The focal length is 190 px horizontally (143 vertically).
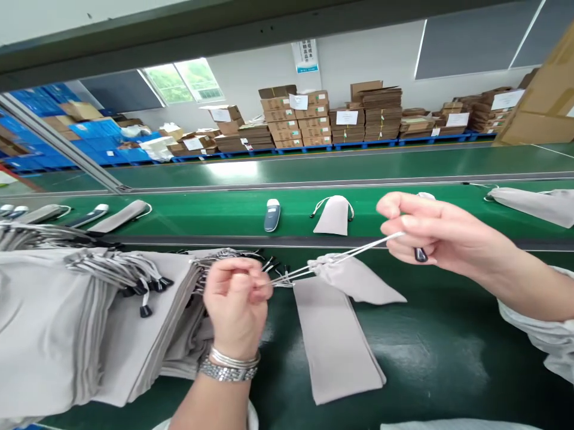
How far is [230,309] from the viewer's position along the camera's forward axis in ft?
0.667

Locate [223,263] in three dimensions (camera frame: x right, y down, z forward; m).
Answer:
(-0.071, 0.075, 0.235)

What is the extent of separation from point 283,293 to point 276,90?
3.505m

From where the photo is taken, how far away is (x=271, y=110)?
114.19 inches

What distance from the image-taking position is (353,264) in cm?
18.4

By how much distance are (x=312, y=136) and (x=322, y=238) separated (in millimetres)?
3176

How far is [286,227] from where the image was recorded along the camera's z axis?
1.722 feet

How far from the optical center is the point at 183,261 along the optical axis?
10.95 inches

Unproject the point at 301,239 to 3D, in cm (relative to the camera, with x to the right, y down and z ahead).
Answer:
(3.8, 8.1, 46.8)

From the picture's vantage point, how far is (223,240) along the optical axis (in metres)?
0.529

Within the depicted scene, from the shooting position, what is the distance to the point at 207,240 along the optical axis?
1.778 feet

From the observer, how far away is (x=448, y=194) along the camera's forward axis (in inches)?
20.54

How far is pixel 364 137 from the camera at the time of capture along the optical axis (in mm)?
2933

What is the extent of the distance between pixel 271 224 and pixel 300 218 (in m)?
0.086

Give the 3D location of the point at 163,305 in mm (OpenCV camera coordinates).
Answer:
(-143, 143, 252)
